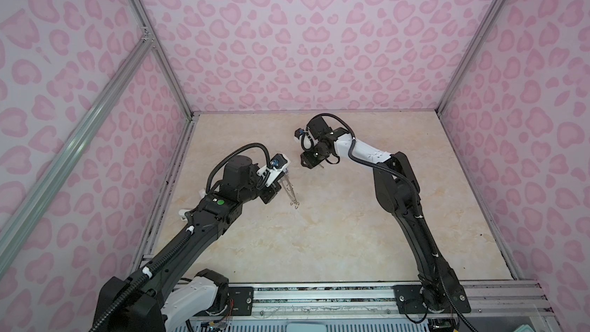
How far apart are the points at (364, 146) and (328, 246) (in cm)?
36.6
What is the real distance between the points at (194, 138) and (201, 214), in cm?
66.4
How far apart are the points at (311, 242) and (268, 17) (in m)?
0.79
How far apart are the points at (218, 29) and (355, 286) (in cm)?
97.0
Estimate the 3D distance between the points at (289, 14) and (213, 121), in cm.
58.6
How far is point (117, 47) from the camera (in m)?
0.81
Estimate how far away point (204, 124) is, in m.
1.20
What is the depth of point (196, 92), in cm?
118.4
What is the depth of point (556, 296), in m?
0.73
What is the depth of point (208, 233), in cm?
52.6
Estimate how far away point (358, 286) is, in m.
0.78
